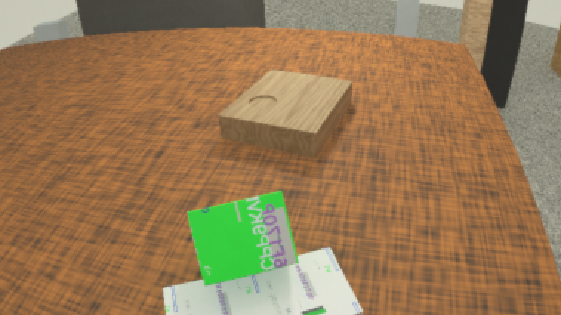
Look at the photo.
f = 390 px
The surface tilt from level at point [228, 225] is 47 degrees.
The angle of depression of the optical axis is 35 degrees.
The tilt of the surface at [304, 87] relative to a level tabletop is 0 degrees.
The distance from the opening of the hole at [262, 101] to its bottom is 3 millimeters.
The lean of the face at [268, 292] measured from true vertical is 90 degrees.
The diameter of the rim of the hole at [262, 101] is 38 millimeters.
